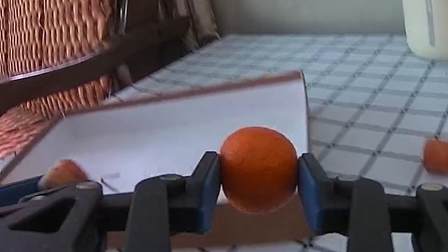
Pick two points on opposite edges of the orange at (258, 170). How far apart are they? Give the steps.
True span ≈ 3.0 cm
Edge pixels: (258, 127), (258, 213)
Span in pixels = 213 - 127 = 86 px
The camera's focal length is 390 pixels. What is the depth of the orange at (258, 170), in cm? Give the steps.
Depth = focal length * true span / span in pixels = 390 * 3.0 / 86 = 13.6 cm
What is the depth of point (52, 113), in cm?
112.2
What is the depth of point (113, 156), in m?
0.425
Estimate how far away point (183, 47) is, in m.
0.892
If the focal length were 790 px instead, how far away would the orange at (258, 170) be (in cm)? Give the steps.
Depth = focal length * true span / span in pixels = 790 * 3.0 / 86 = 27.6 cm
